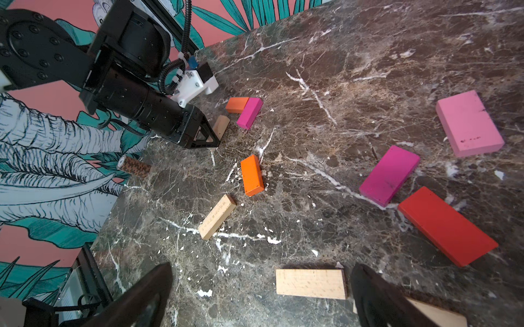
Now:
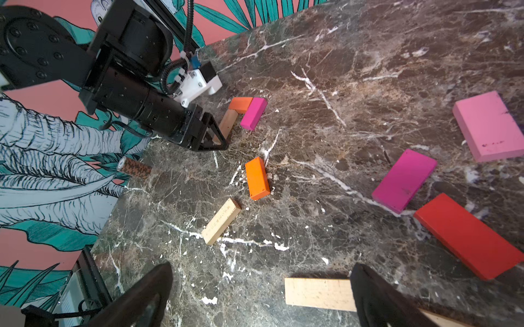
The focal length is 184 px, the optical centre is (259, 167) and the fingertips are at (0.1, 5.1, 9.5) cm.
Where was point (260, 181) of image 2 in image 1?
[254, 178]
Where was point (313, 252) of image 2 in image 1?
[304, 244]
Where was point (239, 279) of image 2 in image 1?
[233, 272]
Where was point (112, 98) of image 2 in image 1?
[113, 99]
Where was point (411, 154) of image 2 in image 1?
[395, 150]
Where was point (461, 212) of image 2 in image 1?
[441, 204]
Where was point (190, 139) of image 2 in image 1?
[187, 139]
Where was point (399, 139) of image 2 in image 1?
[386, 136]
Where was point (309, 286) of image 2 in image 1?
[299, 276]
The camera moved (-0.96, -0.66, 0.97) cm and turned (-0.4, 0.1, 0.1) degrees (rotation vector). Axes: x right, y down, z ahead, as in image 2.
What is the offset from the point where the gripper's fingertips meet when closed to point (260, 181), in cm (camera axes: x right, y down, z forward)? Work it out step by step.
Match in image 1: (254, 178)
Lens distortion: small
Without the rotation = (254, 178) rotated by (0.4, -0.1, -0.1) degrees = (254, 177)
Shift in x = 254 - 260 = -6 px, too small to triangulate
Estimated depth ~ 28.5 cm
Right of the camera ~ 0.1 cm
Down from the camera ~ 2.0 cm
From the fingertips = (right, down, depth) - fingertips = (0.1, 2.0, 28.5) - (0.1, 5.1, 9.5) = (0.0, -3.1, 19.0) cm
Between the fingers? no
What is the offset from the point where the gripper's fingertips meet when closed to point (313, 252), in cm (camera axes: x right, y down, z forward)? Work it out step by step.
Match in image 1: (304, 244)
Lens distortion: small, but non-square pixels can throw off triangulation
Estimated depth ~ 22.2 cm
Right of the camera ~ 6.6 cm
Down from the camera ~ 9.5 cm
From the fingertips = (right, down, depth) - fingertips = (6.6, 9.5, 22.2) - (0.1, 5.1, 9.5) = (6.5, 4.4, 12.7) cm
Between the fingers? no
